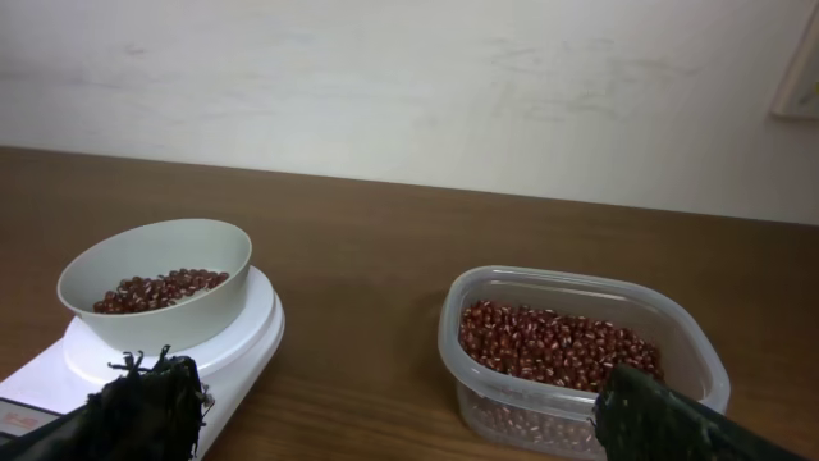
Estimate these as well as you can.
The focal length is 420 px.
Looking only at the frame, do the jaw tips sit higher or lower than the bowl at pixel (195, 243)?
lower

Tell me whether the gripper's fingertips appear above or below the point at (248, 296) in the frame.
below

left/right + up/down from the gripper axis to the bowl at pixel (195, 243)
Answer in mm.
176 to the left / 81 down

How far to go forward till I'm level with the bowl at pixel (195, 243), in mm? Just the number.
233

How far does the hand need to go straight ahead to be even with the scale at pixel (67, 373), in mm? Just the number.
139

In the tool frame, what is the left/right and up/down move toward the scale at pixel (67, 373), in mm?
230 to the left / 132 down

